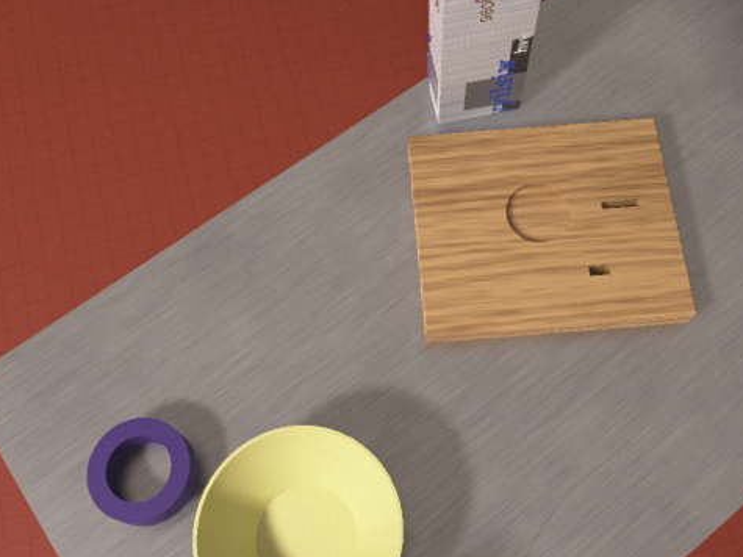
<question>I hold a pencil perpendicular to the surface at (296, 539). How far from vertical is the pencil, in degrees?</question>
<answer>0 deg</answer>
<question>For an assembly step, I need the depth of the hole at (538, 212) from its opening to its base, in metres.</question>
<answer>0.004 m</answer>
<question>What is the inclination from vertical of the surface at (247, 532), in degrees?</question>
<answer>36 deg</answer>
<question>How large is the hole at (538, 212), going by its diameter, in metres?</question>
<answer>0.036 m</answer>
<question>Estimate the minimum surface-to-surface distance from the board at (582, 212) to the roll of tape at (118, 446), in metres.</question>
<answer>0.132 m</answer>
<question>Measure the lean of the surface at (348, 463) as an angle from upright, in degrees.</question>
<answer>32 deg</answer>
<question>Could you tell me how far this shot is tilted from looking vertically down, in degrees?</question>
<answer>20 deg</answer>
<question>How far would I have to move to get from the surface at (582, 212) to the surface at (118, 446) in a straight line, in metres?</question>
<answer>0.272 m</answer>
